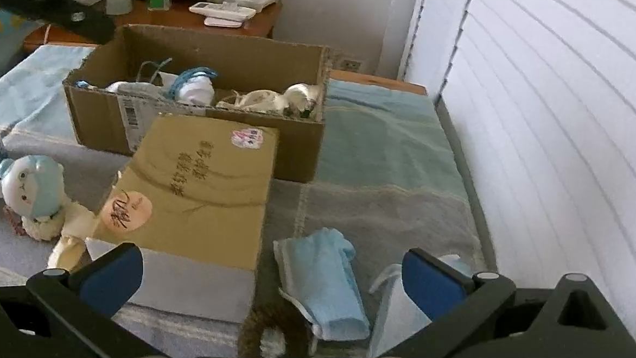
> Would you say the blue-haired doll at (33,185) or the cardboard box at (97,114) is farther from the camera?
A: the cardboard box
B: the blue-haired doll
A
> open gripper how much for the folded blue face mask at (325,282)?
A: 22 mm
B: 45 mm
C: 10 mm
D: 5 mm
B
> Let me check the distance from the flat yellow carton at (201,185) to the folded blue face mask at (325,282).
A: 65 mm
B: 93 mm
B
